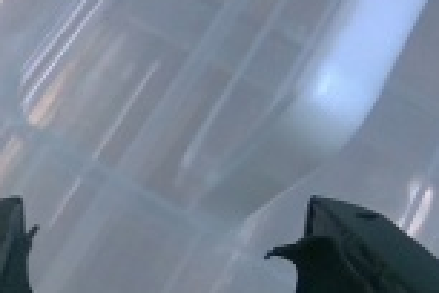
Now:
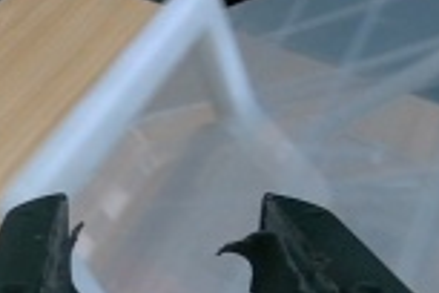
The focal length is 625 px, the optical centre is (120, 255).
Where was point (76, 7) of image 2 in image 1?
out of view
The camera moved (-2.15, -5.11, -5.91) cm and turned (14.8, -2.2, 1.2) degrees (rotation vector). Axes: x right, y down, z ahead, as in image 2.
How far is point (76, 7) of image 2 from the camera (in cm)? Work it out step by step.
Match in image 1: out of view, so can't triangulate
Depth ~ 63.9 cm
